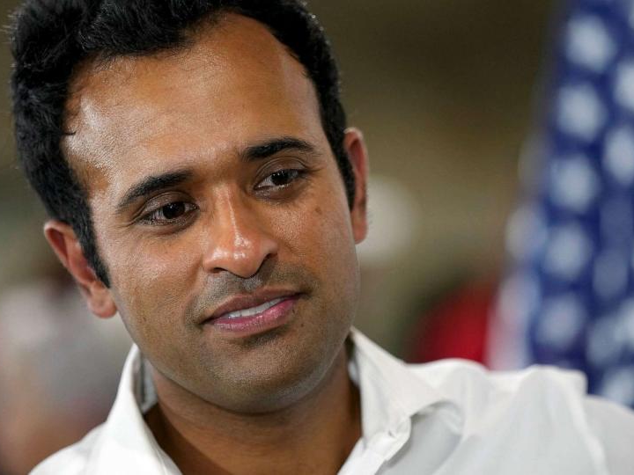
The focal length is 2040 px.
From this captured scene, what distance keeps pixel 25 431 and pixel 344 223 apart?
3.86 m

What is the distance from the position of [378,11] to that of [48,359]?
767cm

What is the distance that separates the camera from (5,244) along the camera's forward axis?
46.2 feet

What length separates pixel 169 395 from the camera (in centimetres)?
339

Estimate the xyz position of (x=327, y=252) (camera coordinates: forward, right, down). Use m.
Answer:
(3.04, 0.02, 0.02)

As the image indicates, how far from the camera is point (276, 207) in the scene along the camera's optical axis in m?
3.01

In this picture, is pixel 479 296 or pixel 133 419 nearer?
pixel 133 419

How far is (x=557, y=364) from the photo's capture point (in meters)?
5.32

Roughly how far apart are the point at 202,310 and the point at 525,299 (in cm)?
272

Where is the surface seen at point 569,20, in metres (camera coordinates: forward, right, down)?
(5.67, 0.70, -0.60)

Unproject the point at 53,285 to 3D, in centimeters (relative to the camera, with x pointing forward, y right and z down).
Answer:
(813, -105, 19)

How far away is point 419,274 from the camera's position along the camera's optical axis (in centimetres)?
1577

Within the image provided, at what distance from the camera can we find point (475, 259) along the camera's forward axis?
15409 millimetres

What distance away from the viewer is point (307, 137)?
3139mm

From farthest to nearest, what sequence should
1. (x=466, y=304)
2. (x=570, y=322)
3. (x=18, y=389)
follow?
(x=466, y=304) > (x=18, y=389) > (x=570, y=322)

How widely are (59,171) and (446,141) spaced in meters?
12.4

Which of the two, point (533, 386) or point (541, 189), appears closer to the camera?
point (533, 386)

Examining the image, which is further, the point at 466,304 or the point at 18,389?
the point at 466,304

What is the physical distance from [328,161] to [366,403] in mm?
437

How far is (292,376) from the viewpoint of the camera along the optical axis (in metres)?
2.98

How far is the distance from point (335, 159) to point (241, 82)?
409 mm

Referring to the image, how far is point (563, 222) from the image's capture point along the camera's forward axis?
5.50 m

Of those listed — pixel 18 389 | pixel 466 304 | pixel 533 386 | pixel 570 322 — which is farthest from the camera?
pixel 466 304
